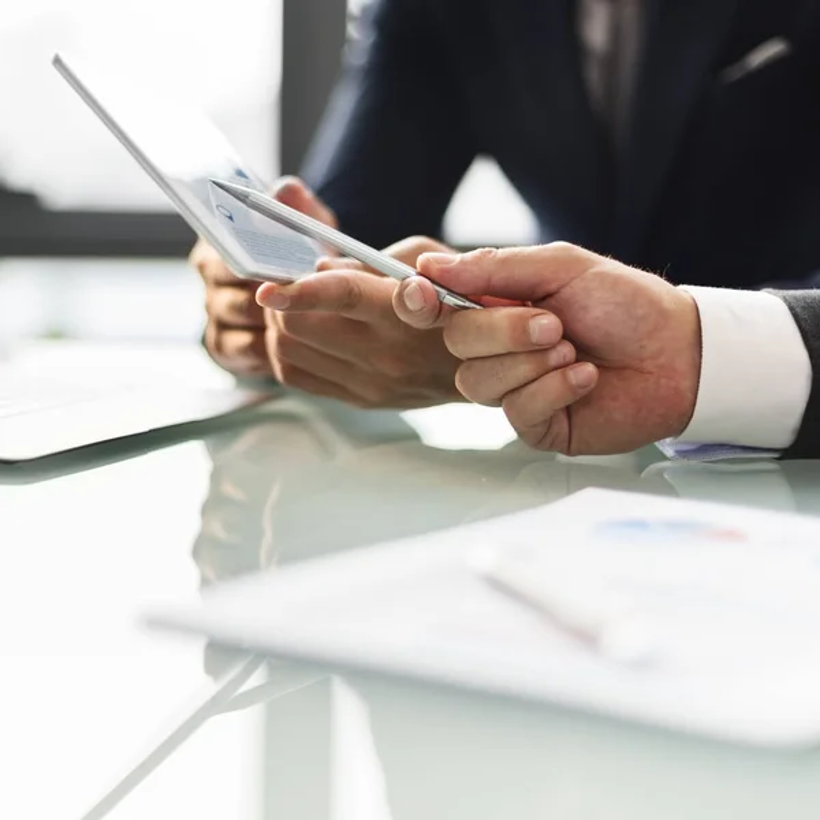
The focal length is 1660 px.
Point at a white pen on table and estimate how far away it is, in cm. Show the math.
Position in the image: (567, 607)
Opposite edges: (469, 555), (653, 655)
Size in the image = √((653 - 469)² + (655 - 555)²) = 209 px
Real size ≈ 7.3 cm
Depth = focal length · real size / size in the image = 1660 · 7.3 / 209 = 58.0 cm
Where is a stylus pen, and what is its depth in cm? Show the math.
Position in the image: (334, 239)
Opposite edges: (213, 179), (479, 305)
Size in the image = √((479 - 213)² + (305 - 179)²) = 294 px
Real size ≈ 14.9 cm
Depth = focal length · real size / size in the image = 1660 · 14.9 / 294 = 84.1 cm
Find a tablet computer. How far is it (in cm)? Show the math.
Position in the image: (192, 171)
Opposite edges: (58, 53), (298, 275)
Size in the image = √((298 - 58)² + (275 - 53)²) = 327 px
Real size ≈ 17.3 cm
Depth = focal length · real size / size in the image = 1660 · 17.3 / 327 = 87.8 cm
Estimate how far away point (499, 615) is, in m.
0.59
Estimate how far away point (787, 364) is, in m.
0.91
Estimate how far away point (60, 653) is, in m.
0.60
